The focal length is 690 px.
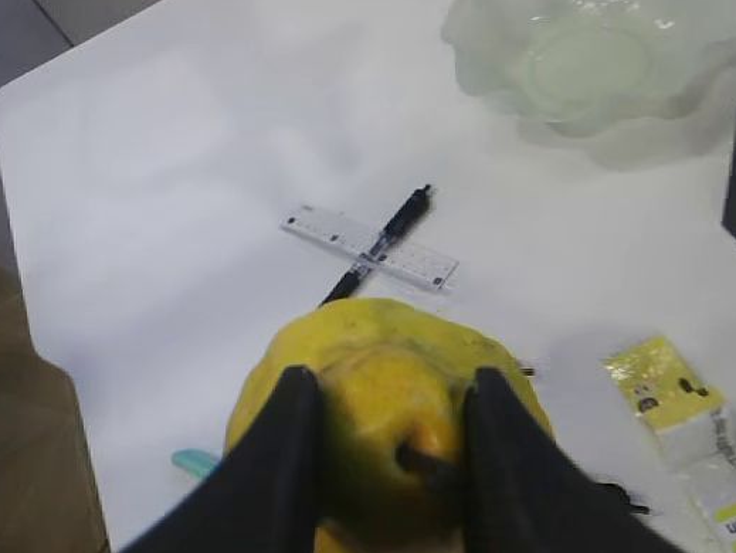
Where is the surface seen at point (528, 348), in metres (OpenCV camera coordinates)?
(0.099, 0.044, 0.430)

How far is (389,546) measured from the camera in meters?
0.107

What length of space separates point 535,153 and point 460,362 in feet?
1.345

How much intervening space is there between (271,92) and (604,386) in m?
0.413

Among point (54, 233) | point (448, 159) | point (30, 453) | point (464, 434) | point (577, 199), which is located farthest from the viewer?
point (30, 453)

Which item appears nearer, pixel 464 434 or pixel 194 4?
pixel 464 434

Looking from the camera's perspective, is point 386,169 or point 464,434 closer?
point 464,434

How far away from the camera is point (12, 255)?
1.536m

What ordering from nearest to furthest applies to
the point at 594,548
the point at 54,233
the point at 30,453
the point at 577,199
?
the point at 594,548
the point at 577,199
the point at 54,233
the point at 30,453

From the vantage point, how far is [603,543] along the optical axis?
6.9 centimetres

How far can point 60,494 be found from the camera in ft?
4.525

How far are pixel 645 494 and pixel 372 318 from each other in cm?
28.0

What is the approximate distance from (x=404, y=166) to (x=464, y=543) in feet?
1.496

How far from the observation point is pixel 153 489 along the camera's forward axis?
0.455m

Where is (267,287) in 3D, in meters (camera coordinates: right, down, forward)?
(-0.075, 0.008, 0.520)

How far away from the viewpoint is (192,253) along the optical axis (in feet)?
1.851

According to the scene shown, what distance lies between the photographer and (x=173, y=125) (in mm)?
670

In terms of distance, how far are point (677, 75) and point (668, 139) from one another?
5.3 centimetres

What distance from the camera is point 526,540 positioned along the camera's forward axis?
0.071 m

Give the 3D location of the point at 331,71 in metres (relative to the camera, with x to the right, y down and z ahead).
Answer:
(-0.035, -0.192, 0.645)

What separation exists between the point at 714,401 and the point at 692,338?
59 millimetres

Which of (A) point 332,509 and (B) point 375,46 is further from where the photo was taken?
(B) point 375,46

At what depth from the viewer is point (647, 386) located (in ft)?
1.285
